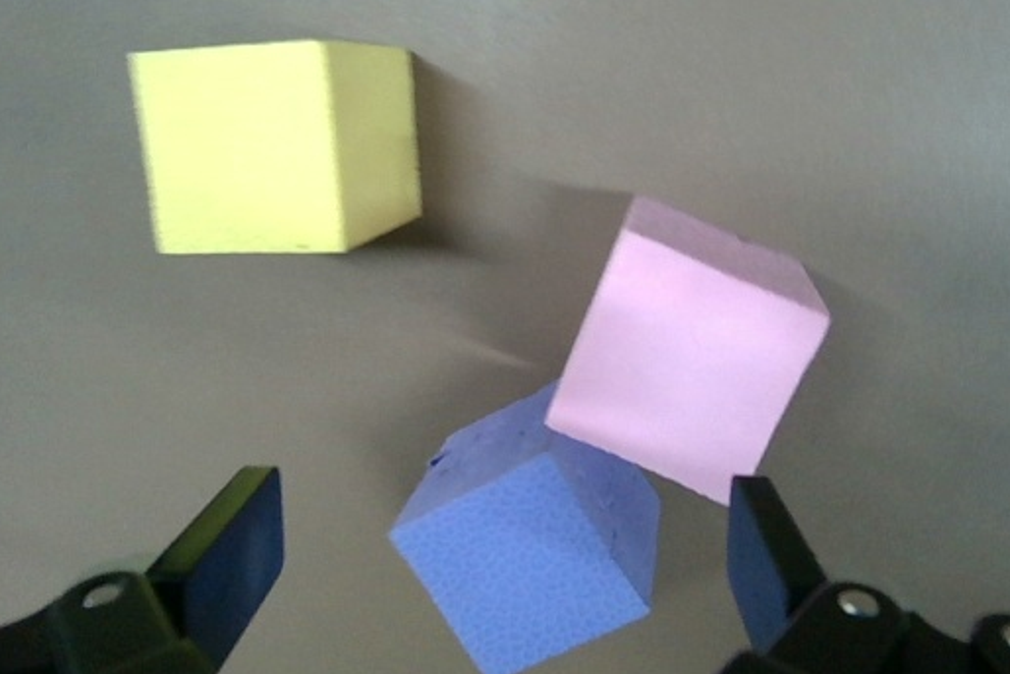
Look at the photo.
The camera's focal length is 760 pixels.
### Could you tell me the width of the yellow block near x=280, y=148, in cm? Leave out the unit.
5.8

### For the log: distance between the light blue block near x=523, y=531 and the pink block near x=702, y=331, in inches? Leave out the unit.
3.2

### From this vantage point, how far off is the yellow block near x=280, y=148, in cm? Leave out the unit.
21.3

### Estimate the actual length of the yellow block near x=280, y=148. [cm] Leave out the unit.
8.5

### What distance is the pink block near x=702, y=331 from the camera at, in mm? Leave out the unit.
208

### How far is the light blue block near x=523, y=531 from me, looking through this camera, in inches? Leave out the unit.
8.9

